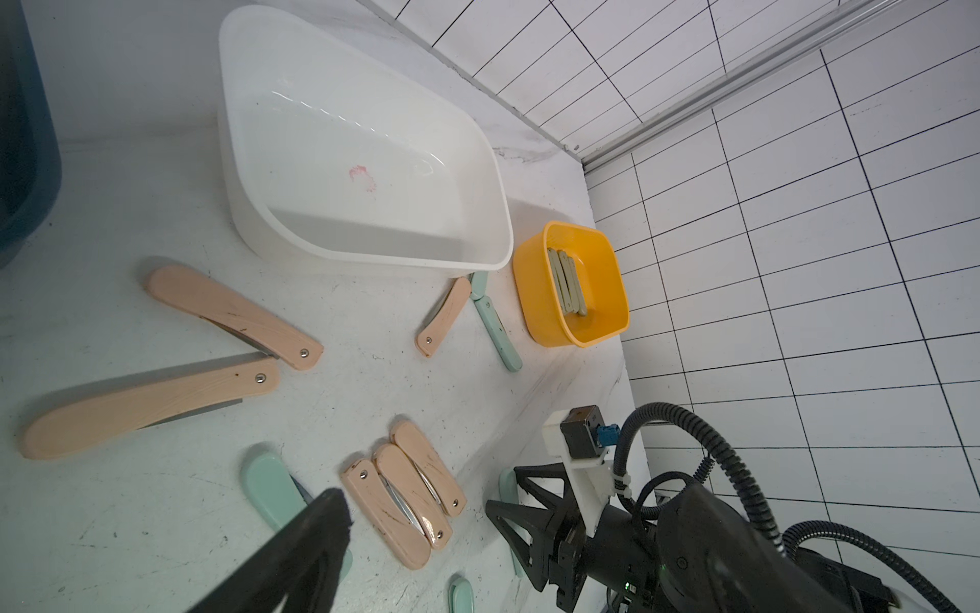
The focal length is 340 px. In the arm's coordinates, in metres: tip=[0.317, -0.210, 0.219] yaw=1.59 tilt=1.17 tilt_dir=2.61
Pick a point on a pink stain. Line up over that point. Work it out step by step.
Pink stain: at (359, 173)
Where the gripper would land: (256, 490)
Gap right in the picture ≈ 0.016 m
Gap up in the picture ≈ 0.245 m
Picture right, in the arm's axes = (cos(yaw), sin(yaw)) = (cos(1.59), sin(1.59)) = (-0.019, 1.000)
Picture up, in the arm's axes = (-sin(yaw), cos(yaw)) = (-1.000, -0.019)
Move = gap right × picture right + gap up × picture up = 0.016 × (-0.019, 1.000) + 0.245 × (-1.000, -0.019) = (-0.245, 0.011) m
Target = tip + move = (0.317, -0.210) + (-0.245, 0.011) = (0.072, -0.199) m
Length of the move = √((-0.245)² + 0.011²) = 0.245 m
Lined up before the move (within 0.02 m)? 0.245 ≥ 0.02, so no
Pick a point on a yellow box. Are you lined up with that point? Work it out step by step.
Yellow box: at (556, 328)
Where the gripper would land: (256, 490)
Gap right in the picture ≈ 0.271 m
Gap up in the picture ≈ 0.168 m
Picture right, in the arm's axes = (cos(yaw), sin(yaw)) = (cos(1.59), sin(1.59)) = (-0.019, 1.000)
Picture up, in the arm's axes = (-sin(yaw), cos(yaw)) = (-1.000, -0.019)
Move = gap right × picture right + gap up × picture up = 0.271 × (-0.019, 1.000) + 0.168 × (-1.000, -0.019) = (-0.173, 0.268) m
Target = tip + move = (0.317, -0.210) + (-0.173, 0.268) = (0.144, 0.058) m
Length of the move = √((-0.173)² + 0.268²) = 0.319 m
Lined up (within 0.02 m)? 0.319 ≥ 0.02, so no
